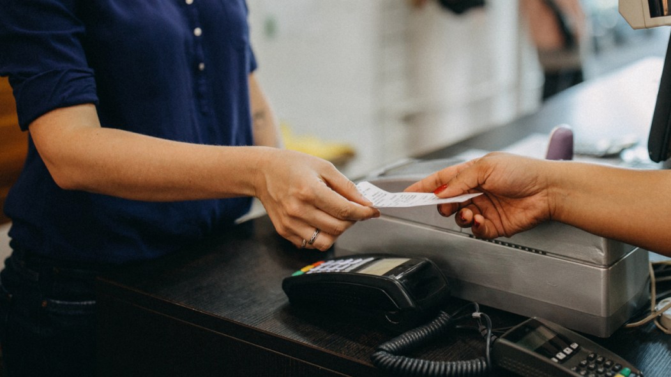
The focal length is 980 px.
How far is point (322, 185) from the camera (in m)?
1.085
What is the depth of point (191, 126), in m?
1.363
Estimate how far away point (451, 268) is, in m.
1.183
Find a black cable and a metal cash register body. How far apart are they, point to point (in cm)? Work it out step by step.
Black cable: pixel (428, 333), depth: about 107.2 cm
Metal cash register body: pixel (514, 261), depth: about 112.7 cm
Difference in the image plane: about 12.9 cm
Depth difference = 112.7 - 107.2 = 5.5 cm
Distance = sqrt(difference in the image plane^2 + depth difference^2) = sqrt(12.9^2 + 5.5^2) = 14.0 cm
